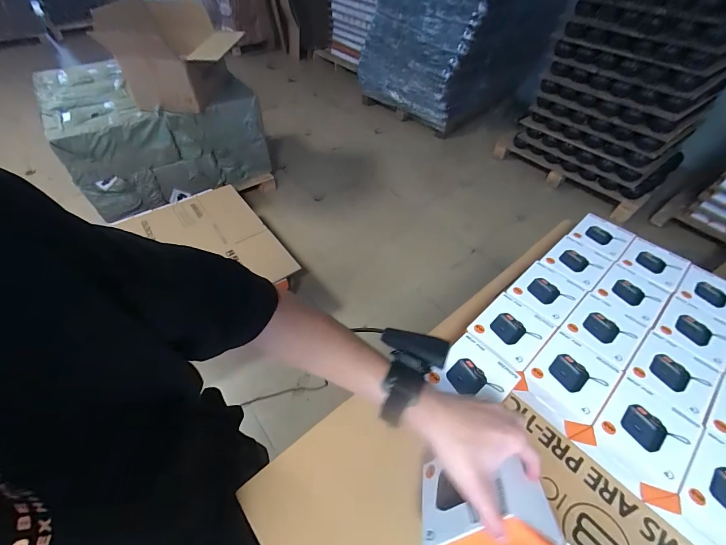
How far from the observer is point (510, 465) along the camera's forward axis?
13.48 inches

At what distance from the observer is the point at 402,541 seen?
0.38 m

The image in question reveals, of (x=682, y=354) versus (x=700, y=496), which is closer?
(x=700, y=496)

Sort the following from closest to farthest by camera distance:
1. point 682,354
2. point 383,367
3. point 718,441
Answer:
point 383,367 → point 718,441 → point 682,354

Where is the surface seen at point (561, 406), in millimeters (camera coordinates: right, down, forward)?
(272, 184, 446)

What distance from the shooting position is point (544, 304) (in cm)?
54.5

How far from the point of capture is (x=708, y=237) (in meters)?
1.80

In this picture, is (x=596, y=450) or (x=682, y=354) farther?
(x=682, y=354)

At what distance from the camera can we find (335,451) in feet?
1.43

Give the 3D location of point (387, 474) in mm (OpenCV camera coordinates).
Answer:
(32, 259, 417)

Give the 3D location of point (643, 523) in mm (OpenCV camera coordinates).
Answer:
(347, 311, 403)

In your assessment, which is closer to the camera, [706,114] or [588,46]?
[588,46]

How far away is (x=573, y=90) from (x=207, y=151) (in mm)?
2074

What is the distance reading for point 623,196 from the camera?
1.90 metres

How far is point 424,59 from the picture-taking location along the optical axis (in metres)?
2.24

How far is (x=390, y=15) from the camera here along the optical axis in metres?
2.24

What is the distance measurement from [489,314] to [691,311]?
33.8cm

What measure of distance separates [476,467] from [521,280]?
1.227 ft

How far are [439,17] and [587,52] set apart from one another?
33.07 inches

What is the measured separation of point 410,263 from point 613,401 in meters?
1.65

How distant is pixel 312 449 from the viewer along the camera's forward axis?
43.9 cm

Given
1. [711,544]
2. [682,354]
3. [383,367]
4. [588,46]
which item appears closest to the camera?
[383,367]

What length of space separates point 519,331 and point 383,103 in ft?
8.48
